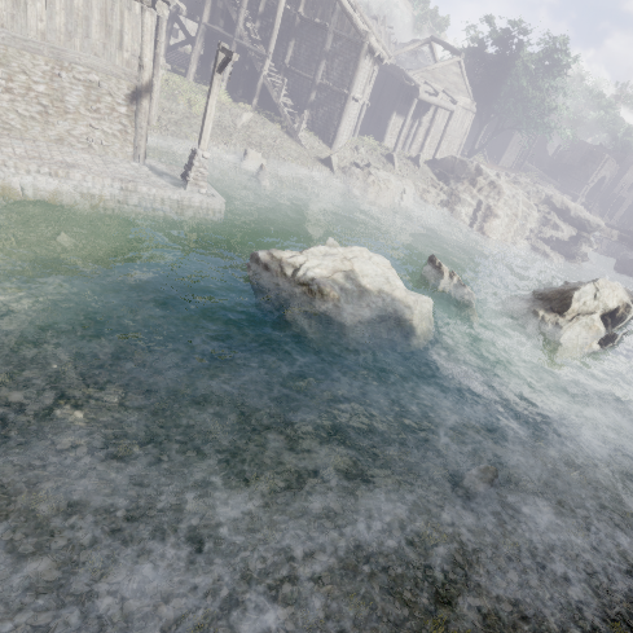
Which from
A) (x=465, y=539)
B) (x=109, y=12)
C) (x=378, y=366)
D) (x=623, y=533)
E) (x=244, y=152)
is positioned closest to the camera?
(x=465, y=539)

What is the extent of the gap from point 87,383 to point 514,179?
47968 millimetres

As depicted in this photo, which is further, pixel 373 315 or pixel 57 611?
pixel 373 315

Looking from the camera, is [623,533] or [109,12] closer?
[623,533]

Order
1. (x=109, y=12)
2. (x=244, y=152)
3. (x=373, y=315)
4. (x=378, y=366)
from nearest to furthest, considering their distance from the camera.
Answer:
(x=378, y=366), (x=373, y=315), (x=109, y=12), (x=244, y=152)

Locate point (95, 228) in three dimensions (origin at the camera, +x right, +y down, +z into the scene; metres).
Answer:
(-6.95, -2.74, 13.92)

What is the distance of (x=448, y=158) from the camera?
35.3m

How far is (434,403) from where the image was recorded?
37.3 ft

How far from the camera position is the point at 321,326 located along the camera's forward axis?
1230 centimetres

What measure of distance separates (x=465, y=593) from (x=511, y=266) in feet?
84.8

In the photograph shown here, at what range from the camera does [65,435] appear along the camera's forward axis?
7189 millimetres

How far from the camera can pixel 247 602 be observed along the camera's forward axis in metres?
5.36

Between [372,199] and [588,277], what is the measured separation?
2030 cm

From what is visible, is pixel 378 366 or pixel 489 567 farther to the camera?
pixel 378 366

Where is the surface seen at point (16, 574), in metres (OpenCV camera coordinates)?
(-3.67, 3.18, 5.20)

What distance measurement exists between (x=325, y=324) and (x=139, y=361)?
522 centimetres

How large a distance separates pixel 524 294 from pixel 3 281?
19.2 metres

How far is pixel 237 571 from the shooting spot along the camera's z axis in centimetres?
574

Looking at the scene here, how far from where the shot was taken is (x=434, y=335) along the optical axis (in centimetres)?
1457

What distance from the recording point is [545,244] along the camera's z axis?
3872 centimetres

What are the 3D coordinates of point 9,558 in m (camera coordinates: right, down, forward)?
(-3.82, 3.05, 5.31)

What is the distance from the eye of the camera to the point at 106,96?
1598cm

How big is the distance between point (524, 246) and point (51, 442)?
3519cm
